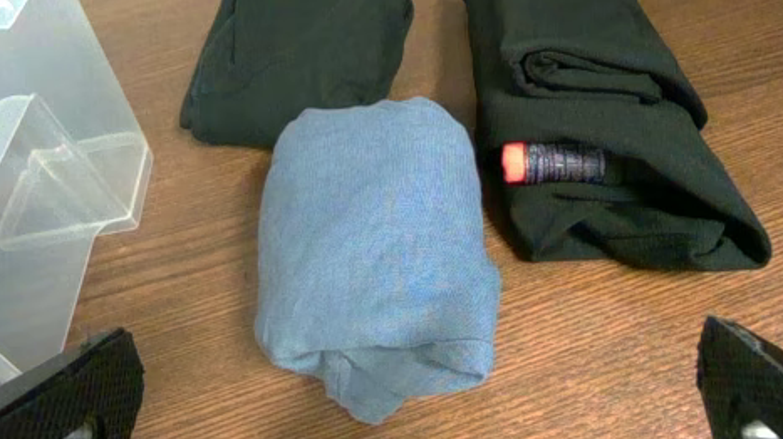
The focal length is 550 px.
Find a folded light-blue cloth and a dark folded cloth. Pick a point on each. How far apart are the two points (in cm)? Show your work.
Folded light-blue cloth: pixel (368, 245), depth ≈ 19.3 cm
Dark folded cloth: pixel (292, 51), depth ≈ 29.8 cm
Difference in the image plane ≈ 10.1 cm
Depth difference = 29.8 - 19.3 = 10.5 cm
Straight-line distance = √(difference in the image plane² + depth difference²) = √(10.1² + 10.5²) = 14.6 cm
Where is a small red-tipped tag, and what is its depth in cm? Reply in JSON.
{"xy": [512, 161], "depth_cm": 24.7}
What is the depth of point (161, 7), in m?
0.449
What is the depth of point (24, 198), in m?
0.219
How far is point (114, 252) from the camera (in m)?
0.282
